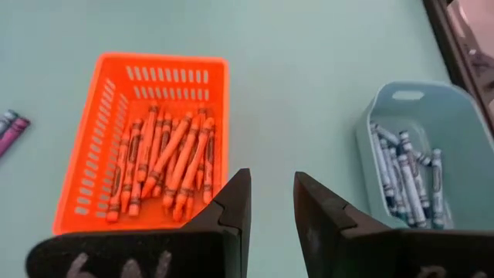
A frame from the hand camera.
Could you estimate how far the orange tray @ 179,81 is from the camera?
Approx. 9.7 inches.
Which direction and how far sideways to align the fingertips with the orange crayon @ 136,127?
Left: 4.9 inches.
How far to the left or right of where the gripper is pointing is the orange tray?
Left: 3.2 inches.
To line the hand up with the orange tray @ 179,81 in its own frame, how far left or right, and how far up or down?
Left: 3.2 inches and up: 0.9 inches.
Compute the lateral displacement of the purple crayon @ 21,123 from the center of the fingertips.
Left: 9.1 inches.
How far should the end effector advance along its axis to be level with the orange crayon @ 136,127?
Approx. 5.5 inches.
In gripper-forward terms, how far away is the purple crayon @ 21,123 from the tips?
Approx. 5.1 inches.
